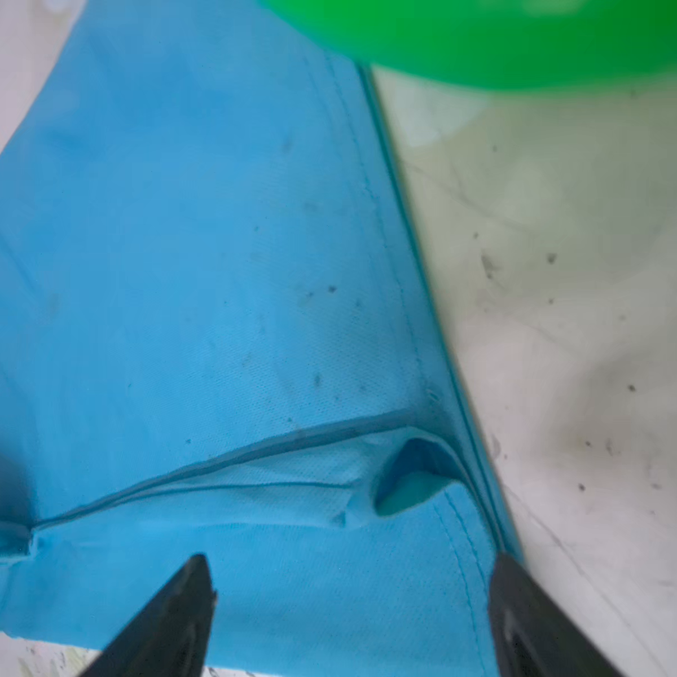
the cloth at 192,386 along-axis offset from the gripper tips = 4.1 inches.
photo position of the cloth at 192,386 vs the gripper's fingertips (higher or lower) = Higher.
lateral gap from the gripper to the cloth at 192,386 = 3.0 inches left.
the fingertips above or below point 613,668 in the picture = Above.
